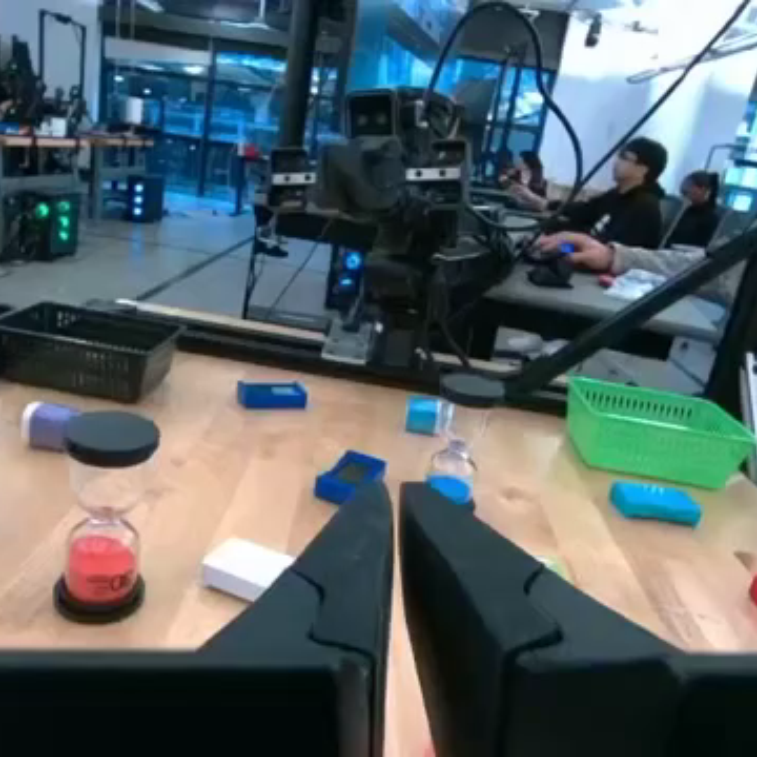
Input: Which side of the image centre is crowded by the red-sand hourglass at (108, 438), right or left?
1) right
2) left
Output: 2
Input: If you cut the picture in two and binned the half with the red-sand hourglass, which half, right or left, did you bin?
1) left
2) right
Output: 1
Input: If the photo is revealed on screen with an upward wipe, which of the red-sand hourglass or the white block at (244, 566) shows up first?
1) the white block
2) the red-sand hourglass
Output: 1
Input: To slide the white block at (244, 566) toward the centre of the photo, which side of it should you push on, left or right?
1) right
2) left
Output: 2
